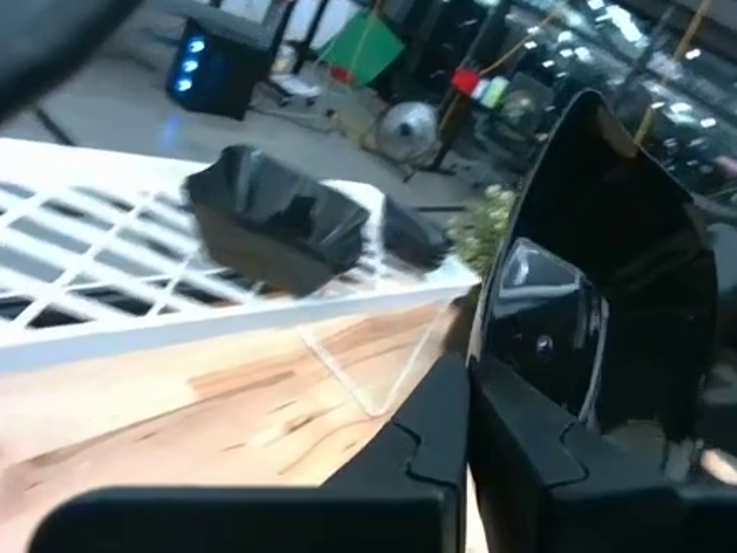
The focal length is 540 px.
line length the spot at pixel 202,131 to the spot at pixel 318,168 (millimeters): 741
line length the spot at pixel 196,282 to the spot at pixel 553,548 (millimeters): 235
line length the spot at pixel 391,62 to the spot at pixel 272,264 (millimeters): 5002
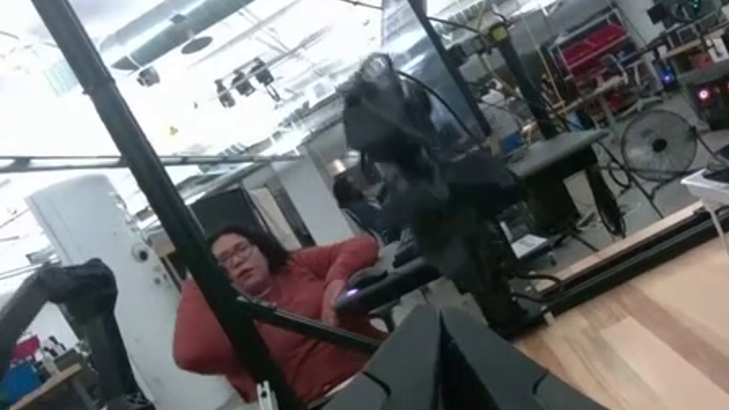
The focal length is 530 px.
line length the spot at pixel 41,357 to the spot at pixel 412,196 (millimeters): 3867
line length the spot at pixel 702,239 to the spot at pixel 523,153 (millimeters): 775
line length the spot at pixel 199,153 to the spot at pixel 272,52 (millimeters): 1061
